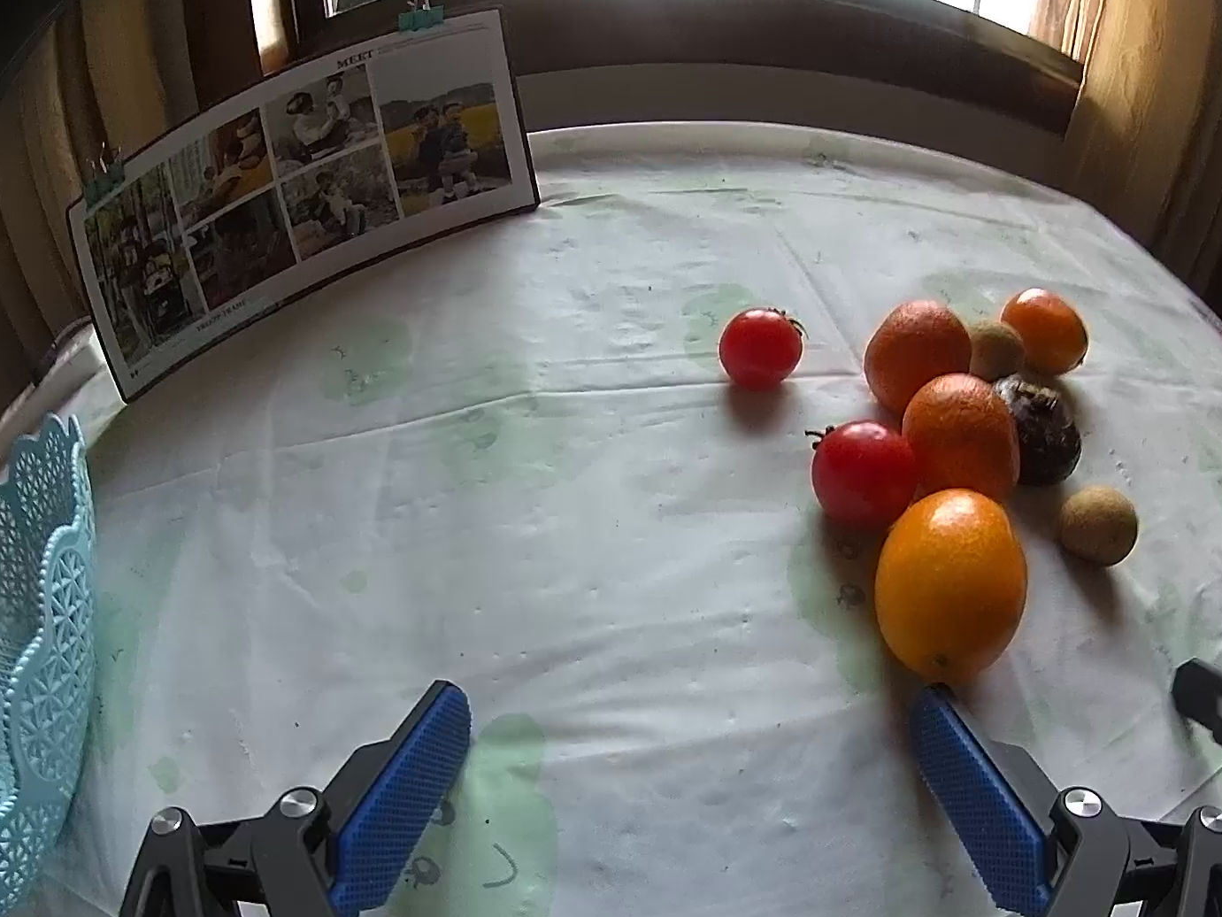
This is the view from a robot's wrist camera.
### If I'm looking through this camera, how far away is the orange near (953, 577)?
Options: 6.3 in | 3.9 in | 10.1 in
3.9 in

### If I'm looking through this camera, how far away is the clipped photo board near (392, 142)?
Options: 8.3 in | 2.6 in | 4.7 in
8.3 in

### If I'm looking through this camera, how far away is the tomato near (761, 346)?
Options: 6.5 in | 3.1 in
6.5 in

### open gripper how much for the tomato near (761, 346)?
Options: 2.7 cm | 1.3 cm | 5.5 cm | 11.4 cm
2.7 cm

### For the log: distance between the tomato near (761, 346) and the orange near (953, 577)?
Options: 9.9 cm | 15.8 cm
9.9 cm

